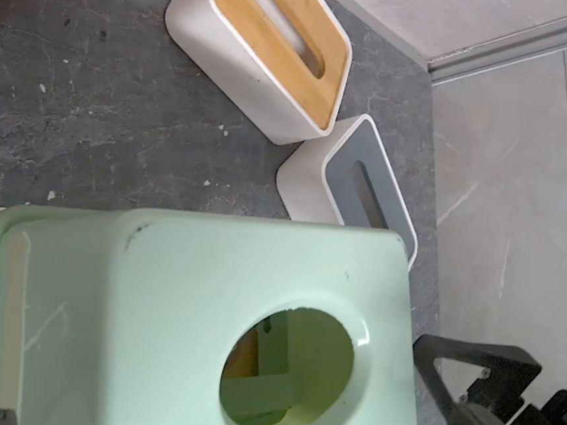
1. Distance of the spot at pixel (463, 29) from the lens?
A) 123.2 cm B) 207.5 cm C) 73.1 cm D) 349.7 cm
C)
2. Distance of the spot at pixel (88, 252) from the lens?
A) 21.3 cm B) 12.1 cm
B)
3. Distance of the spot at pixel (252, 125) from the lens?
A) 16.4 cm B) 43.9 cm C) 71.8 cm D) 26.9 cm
B)
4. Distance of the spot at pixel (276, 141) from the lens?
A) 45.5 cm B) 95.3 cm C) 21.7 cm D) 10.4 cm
A)
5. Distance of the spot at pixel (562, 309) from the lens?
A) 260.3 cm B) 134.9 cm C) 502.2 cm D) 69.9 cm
D)
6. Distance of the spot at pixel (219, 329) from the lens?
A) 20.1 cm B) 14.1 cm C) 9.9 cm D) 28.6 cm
B)
